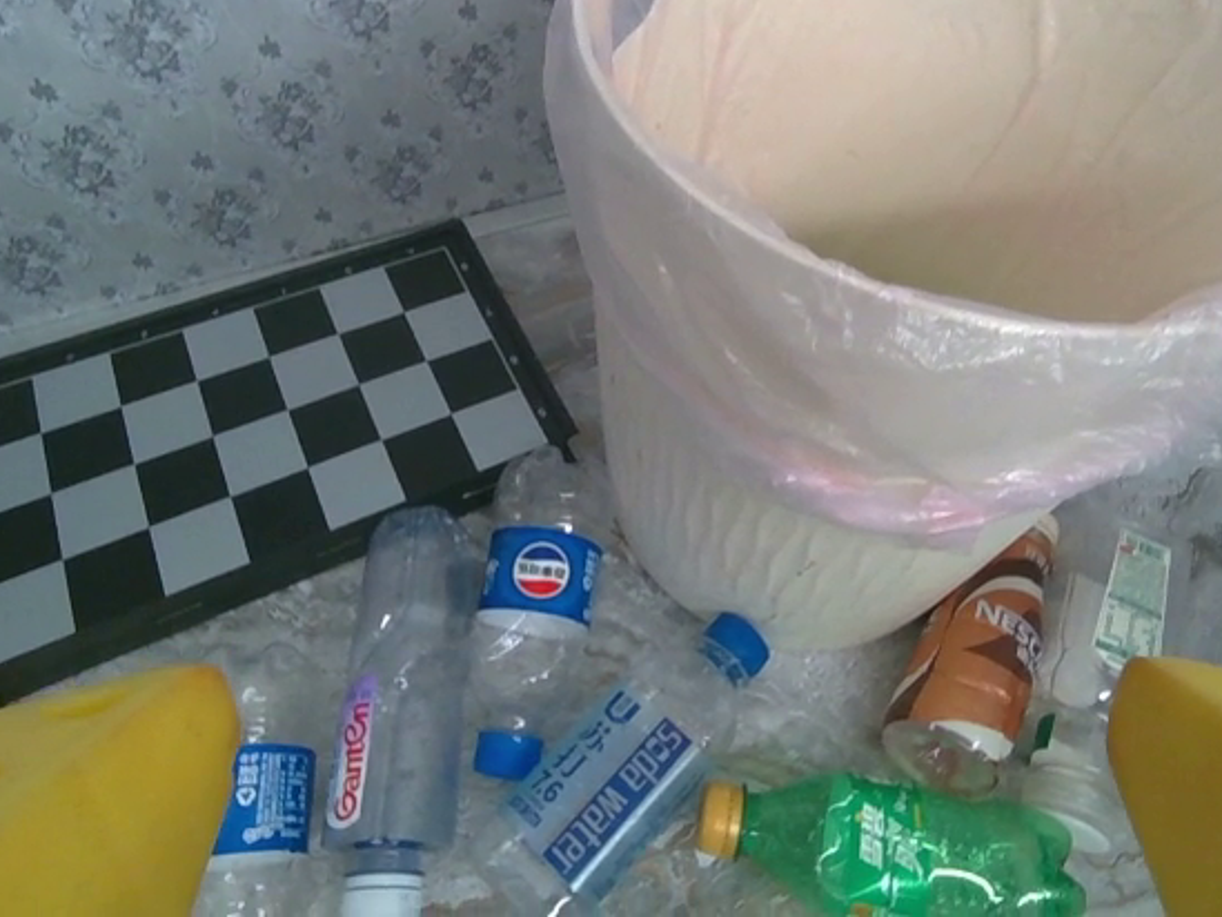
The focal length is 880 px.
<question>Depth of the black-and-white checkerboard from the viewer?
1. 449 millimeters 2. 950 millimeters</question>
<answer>1</answer>
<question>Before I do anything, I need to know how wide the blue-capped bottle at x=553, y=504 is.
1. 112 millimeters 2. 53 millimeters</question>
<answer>2</answer>
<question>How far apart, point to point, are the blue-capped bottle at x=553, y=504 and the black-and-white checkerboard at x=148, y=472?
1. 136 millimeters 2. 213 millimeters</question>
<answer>2</answer>
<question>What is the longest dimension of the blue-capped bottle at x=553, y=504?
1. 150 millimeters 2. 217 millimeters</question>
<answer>1</answer>
